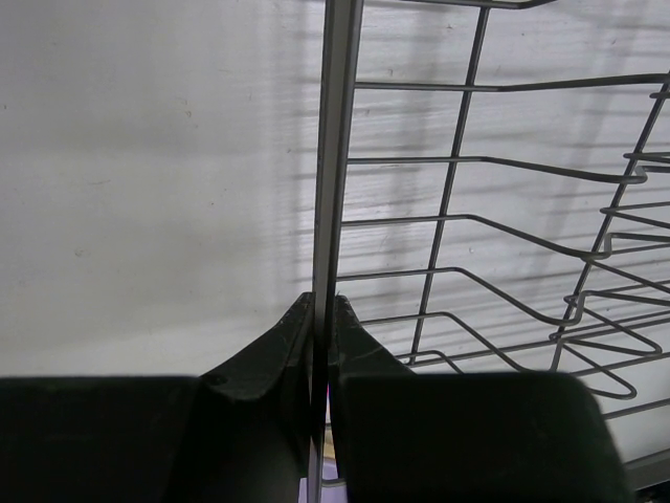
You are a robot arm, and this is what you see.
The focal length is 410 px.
Prompt: Which one is less deep in the scene, point 308,27 or point 588,71?
Response: point 308,27

Prompt: Calculate the distance from point 478,246 to point 308,27.
Response: 16 cm

Prompt: Give me the direct distance from point 25,65 to point 391,162.
Response: 15 cm

Prompt: What's the camera's distance to point 365,318?
Response: 26 cm

Prompt: does point 478,246 sit closer to the lens than point 25,65 does
Response: no

Prompt: Tell me if point 391,162 is beyond 10 cm from the camera.
Response: yes

